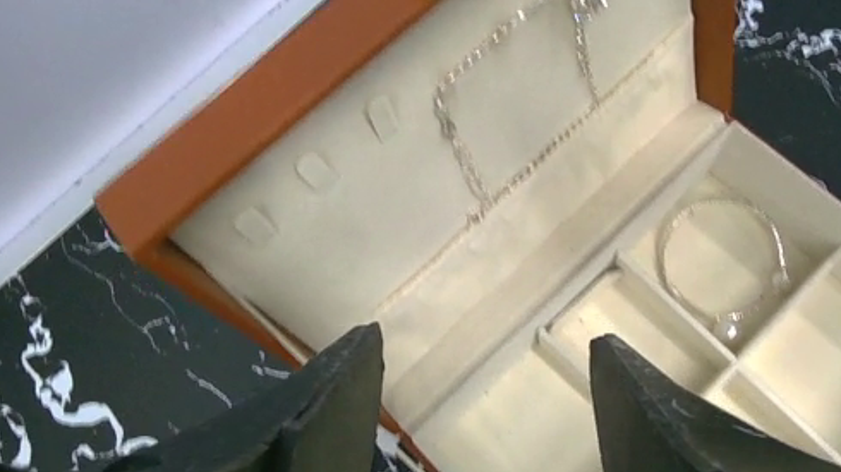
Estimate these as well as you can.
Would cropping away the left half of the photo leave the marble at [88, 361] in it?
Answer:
No.
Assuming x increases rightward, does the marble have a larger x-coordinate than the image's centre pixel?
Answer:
No.
